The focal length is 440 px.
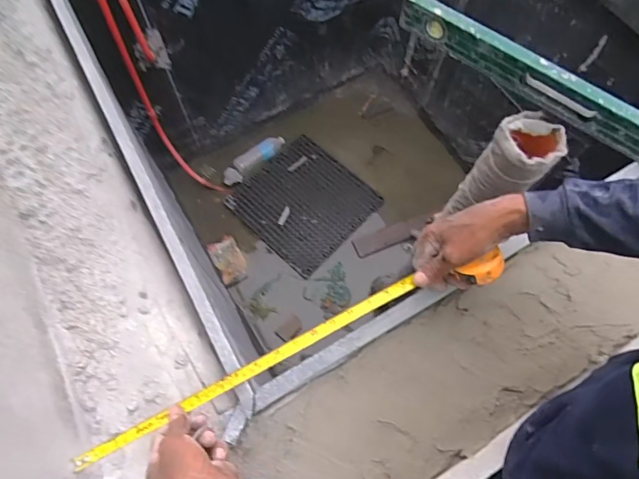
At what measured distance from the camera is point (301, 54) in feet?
5.857

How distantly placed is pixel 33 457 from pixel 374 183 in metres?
1.738

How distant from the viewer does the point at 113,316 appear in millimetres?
615

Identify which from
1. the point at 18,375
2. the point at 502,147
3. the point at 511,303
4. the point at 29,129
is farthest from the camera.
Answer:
the point at 29,129

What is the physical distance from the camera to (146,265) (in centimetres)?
64.0

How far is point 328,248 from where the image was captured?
1820 mm

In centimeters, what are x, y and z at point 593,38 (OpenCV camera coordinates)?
(72.0, -52.8, 115.5)

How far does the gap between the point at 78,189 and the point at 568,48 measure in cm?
127.8

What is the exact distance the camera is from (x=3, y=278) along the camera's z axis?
53.2cm

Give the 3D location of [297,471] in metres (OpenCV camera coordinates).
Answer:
(-0.026, 0.273, 0.517)

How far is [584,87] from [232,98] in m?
1.445

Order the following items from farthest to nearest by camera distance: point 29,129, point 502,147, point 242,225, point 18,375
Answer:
point 242,225, point 29,129, point 502,147, point 18,375

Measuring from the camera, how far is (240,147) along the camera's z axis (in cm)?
197.8

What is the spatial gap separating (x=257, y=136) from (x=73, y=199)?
134.7 cm

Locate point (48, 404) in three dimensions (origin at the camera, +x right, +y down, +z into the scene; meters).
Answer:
(-0.311, 0.189, 0.503)

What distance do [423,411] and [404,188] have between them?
5.077 ft

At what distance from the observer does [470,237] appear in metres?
0.480

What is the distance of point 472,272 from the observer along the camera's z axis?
502 mm

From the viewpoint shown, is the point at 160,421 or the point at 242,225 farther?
the point at 242,225

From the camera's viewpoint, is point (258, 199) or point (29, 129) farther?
point (258, 199)

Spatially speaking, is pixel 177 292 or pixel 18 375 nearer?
pixel 18 375

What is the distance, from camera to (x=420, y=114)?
2013mm

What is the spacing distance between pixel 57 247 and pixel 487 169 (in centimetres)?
67.1
